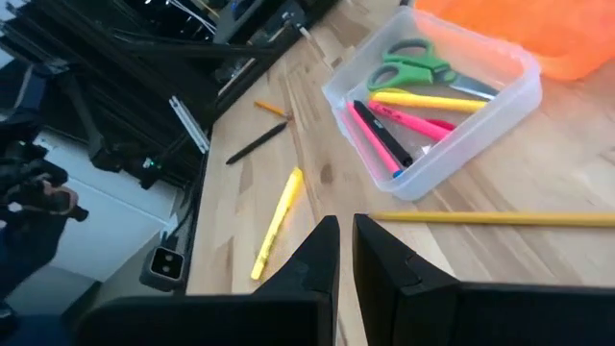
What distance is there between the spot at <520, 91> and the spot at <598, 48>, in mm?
Around 53 mm.
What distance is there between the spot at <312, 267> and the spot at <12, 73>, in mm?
Around 3523 mm.
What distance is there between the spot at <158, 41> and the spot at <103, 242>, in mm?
Around 3216 mm.
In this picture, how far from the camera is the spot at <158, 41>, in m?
The depth is 0.663 m.
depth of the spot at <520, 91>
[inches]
7.6 in from the camera.
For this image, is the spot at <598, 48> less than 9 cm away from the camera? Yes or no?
no
